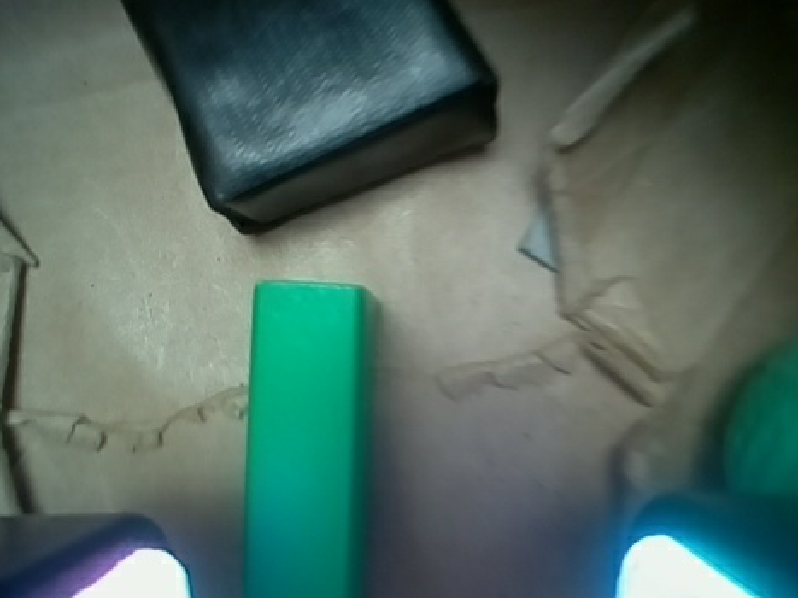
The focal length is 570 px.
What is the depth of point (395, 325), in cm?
10.1
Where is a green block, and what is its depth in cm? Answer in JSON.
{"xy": [308, 465], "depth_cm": 7.6}
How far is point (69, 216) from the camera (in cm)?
10.1
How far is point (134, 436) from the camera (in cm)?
10.1
